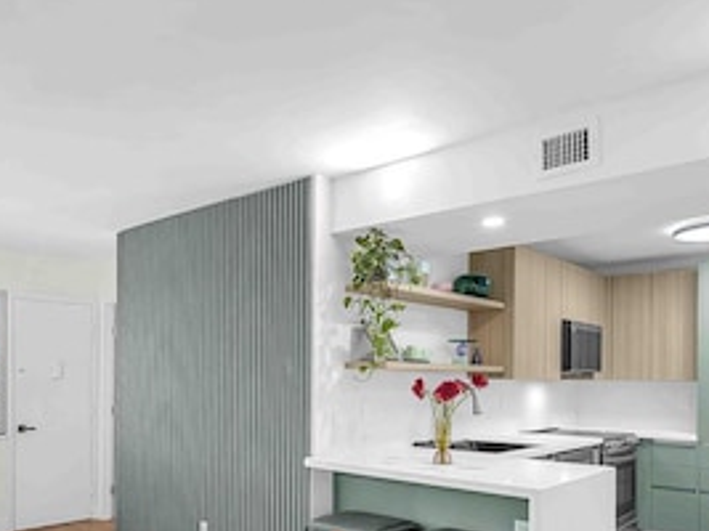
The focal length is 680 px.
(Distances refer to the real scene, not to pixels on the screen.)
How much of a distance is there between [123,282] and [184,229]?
0.79 metres

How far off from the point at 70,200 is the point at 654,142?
3135 mm

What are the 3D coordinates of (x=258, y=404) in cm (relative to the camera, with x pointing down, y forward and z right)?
(84, 393, -59)

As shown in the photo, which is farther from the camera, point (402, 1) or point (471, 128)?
point (471, 128)

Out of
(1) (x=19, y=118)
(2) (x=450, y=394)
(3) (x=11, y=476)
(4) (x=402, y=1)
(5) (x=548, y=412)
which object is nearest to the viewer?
(4) (x=402, y=1)

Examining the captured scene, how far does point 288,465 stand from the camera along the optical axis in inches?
146

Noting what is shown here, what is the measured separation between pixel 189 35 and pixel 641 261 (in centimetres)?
523

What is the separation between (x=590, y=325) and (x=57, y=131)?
4747 mm

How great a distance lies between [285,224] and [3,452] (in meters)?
3.40

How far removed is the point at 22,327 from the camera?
18.2 ft

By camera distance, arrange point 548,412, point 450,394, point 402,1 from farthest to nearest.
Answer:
point 548,412 > point 450,394 > point 402,1

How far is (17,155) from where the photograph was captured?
3.33 meters

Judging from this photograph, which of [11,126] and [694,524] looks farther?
[694,524]

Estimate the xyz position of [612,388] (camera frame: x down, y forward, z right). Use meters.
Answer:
(1.21, 6.71, 2.32)

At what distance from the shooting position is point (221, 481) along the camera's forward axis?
404cm

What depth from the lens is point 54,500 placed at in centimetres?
555

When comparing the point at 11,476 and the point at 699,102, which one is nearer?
the point at 699,102

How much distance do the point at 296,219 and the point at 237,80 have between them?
131cm

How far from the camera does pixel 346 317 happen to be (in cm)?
397

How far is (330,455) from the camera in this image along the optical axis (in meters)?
3.66

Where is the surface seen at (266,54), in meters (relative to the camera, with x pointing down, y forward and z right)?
(-0.73, 2.54, -0.34)

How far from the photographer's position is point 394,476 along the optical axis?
3226 millimetres

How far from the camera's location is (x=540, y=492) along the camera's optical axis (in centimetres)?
281
